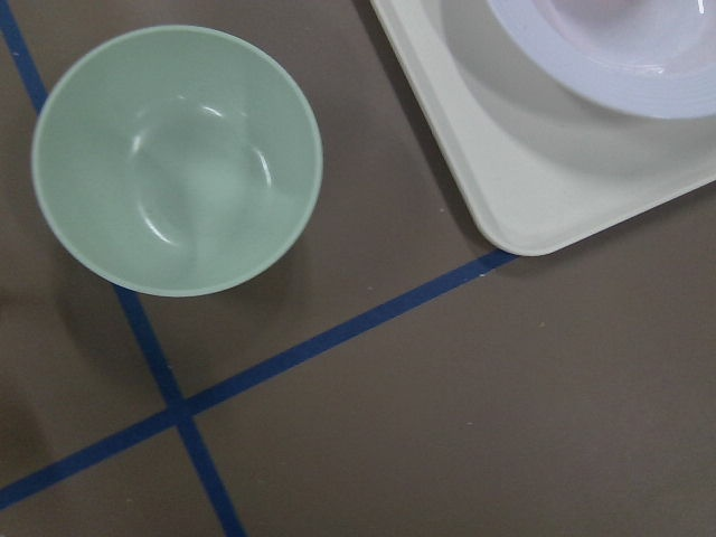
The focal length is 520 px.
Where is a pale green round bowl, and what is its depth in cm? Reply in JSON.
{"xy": [177, 156], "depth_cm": 28.8}
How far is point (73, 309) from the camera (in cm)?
28.6
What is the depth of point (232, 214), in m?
0.288
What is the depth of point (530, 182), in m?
0.317
